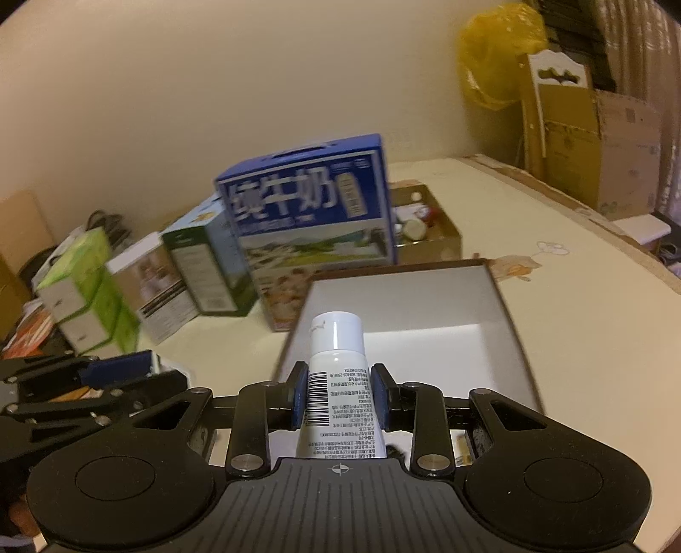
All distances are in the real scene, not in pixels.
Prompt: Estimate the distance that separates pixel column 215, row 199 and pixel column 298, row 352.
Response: about 16.8 in

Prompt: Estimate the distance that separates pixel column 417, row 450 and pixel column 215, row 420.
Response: about 2.3 in

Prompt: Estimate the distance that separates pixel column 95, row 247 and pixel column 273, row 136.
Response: about 30.2 in

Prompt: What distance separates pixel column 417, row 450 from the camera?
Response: about 2.5 in

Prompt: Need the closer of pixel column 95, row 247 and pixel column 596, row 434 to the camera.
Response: pixel column 596, row 434

